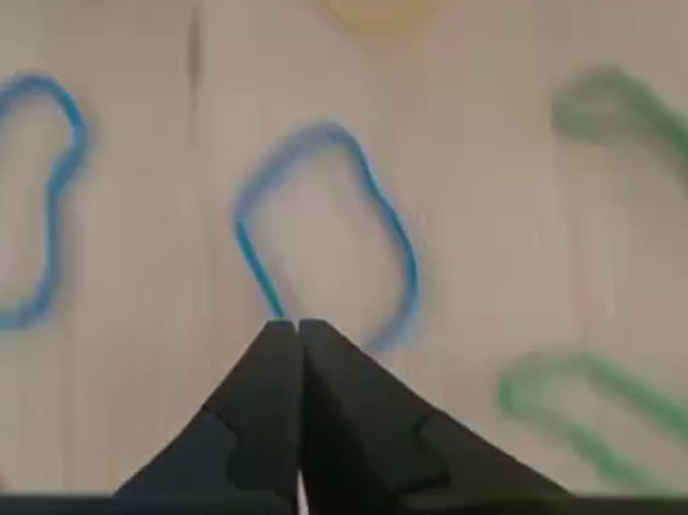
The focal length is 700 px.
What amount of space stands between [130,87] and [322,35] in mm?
57

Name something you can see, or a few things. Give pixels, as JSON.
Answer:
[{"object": "blue band", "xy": [335, 225]}]

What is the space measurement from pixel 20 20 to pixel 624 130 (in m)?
0.175

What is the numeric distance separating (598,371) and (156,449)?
11.9 cm

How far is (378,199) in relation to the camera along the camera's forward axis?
19.9cm

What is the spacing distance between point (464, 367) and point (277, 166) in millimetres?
74

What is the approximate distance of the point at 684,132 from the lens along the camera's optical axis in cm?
21.1

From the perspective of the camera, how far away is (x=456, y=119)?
0.205 meters

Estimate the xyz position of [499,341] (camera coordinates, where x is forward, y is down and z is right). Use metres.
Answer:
(0.198, 0.022, 0.040)

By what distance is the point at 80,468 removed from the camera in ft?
0.594

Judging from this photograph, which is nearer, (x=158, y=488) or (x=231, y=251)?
(x=158, y=488)

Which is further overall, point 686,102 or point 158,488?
point 686,102

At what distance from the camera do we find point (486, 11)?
21.0 centimetres

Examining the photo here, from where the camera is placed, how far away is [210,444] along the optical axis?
0.068 m

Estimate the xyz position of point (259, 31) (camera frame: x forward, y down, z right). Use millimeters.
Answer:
(202, -66, -25)

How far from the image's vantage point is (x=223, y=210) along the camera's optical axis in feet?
0.637

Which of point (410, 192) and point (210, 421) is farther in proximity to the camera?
point (410, 192)

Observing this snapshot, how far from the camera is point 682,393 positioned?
20.1 cm
